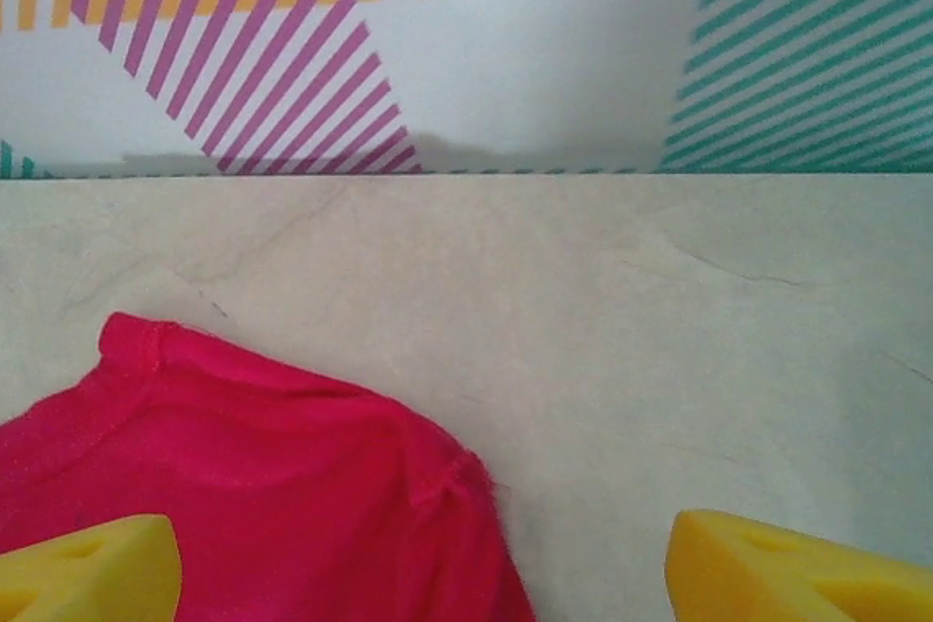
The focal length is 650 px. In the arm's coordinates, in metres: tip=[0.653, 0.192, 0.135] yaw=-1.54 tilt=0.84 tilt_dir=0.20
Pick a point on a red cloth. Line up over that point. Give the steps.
Red cloth: at (346, 565)
Spot straight below the gripper: (485, 550)
Gap right in the picture ≈ -0.043 m
Gap up in the picture ≈ -0.005 m
Picture right, in the arm's axes = (cos(yaw), sin(yaw)) = (cos(-1.54), sin(-1.54)) = (0.031, -1.000)
Picture up, in the arm's axes = (-sin(yaw), cos(yaw)) = (1.000, 0.031)
Move = gap right · picture right + gap up · picture up = -0.043 · (0.031, -1.000) + (-0.005) · (1.000, 0.031) = (-0.006, 0.043) m
Goal = tip + move = (0.653, 0.192) + (-0.006, 0.043) = (0.647, 0.235) m
Length of the move = √((-0.006)² + 0.043²) = 0.043 m
Lined up before moving (within 0.02 m)? 0.043 ≥ 0.02, so no
